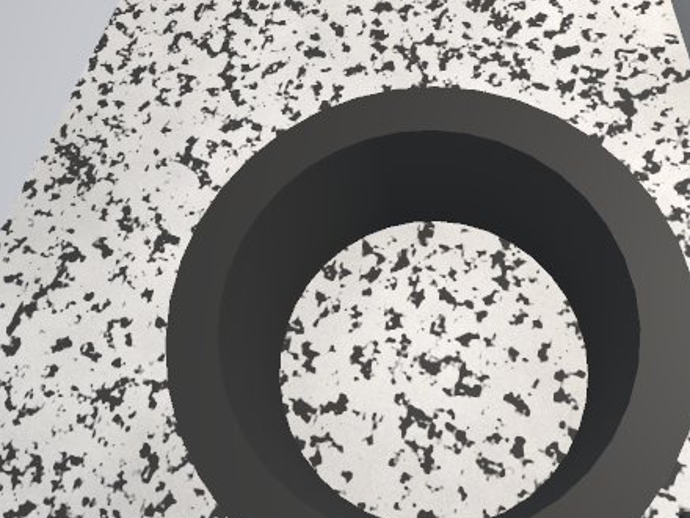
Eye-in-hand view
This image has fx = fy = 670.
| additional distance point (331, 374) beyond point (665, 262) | 2.0 inches |
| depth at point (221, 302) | 5.0 inches |
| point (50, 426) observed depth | 6.9 inches |
